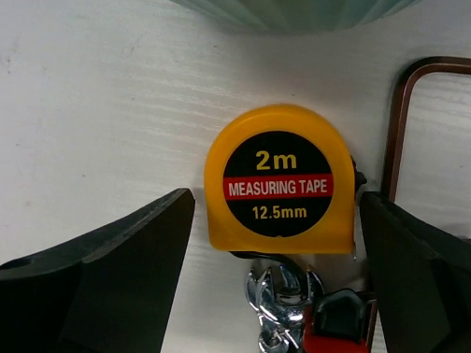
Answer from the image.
From the end effector fingertips to the yellow tape measure it is 2 centimeters.
